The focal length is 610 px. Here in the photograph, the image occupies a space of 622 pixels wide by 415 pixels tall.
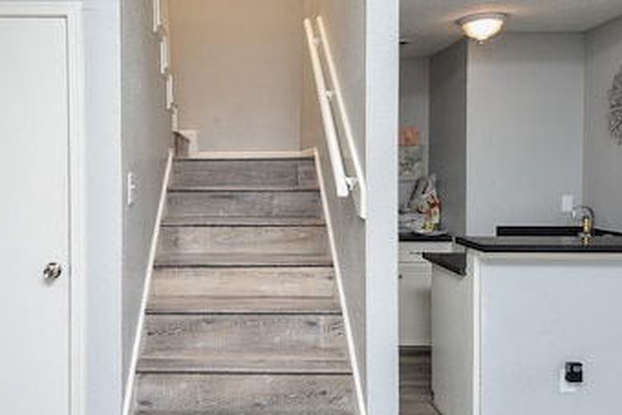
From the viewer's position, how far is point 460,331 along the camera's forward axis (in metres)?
3.15

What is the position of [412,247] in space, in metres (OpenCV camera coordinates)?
(0.70, 0.28, 4.41)

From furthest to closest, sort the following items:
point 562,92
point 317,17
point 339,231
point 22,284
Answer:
point 562,92, point 317,17, point 339,231, point 22,284

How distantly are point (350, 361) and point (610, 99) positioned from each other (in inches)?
103

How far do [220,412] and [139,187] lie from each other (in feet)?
3.23

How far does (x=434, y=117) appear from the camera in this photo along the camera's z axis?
4899 mm

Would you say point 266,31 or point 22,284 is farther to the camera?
point 266,31

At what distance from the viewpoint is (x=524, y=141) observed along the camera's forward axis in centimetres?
432

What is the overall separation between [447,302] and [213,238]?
1.29 meters

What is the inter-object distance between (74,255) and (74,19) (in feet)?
2.88

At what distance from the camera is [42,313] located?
2.19 meters

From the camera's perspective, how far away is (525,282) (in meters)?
2.98

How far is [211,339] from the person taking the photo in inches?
101

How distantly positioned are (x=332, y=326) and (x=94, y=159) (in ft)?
3.94

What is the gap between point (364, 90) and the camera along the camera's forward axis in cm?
228

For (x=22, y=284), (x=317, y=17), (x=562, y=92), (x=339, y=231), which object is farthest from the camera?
(x=562, y=92)

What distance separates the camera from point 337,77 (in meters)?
2.86

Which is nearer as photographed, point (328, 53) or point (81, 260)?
point (81, 260)

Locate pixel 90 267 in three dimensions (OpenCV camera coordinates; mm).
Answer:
(-826, 225, 2199)

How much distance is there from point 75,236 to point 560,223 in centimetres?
335

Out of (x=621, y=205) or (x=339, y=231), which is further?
(x=621, y=205)

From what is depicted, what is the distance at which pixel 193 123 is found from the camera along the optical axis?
15.1 ft

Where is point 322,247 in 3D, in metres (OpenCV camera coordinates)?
(0.05, 0.20, 3.08)
